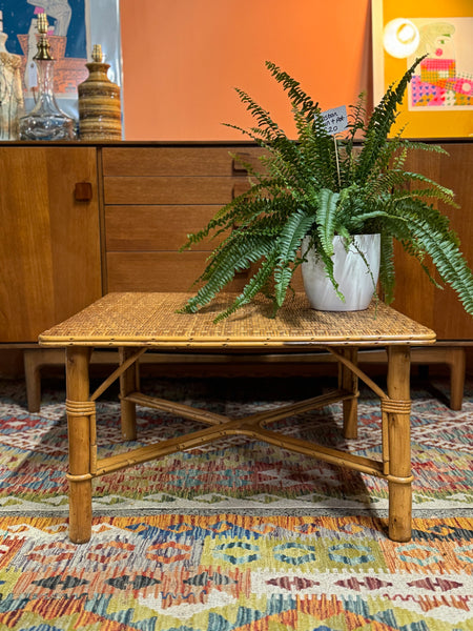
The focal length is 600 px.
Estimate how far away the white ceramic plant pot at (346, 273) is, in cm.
137.1
